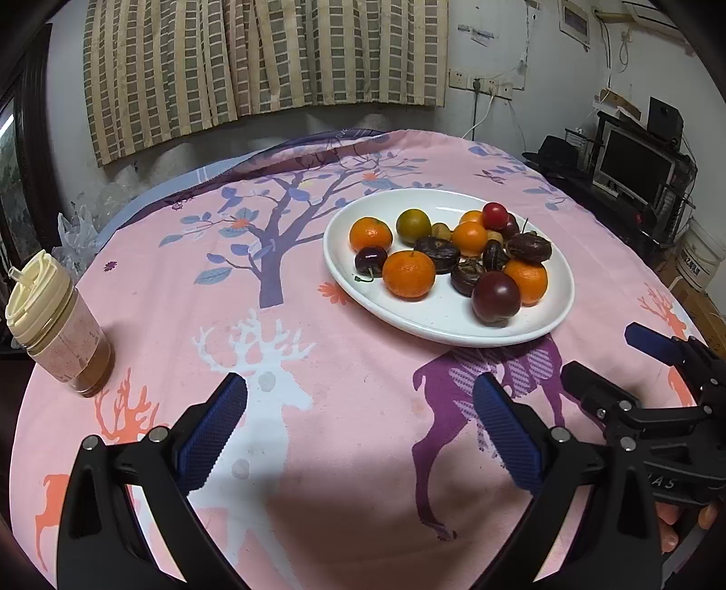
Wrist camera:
Operator: Find the depth of the pink deer-print tablecloth at <354, 354>.
Robot: around 7.7 in
Operator: Find the depth of the dark cherry at <370, 261>.
Robot: around 9.5 in
Operator: Find the depth of the spot at <509, 143>.
Robot: around 40.3 in
Operator: Find the depth of the spot at <177, 308>.
Robot: around 9.1 in
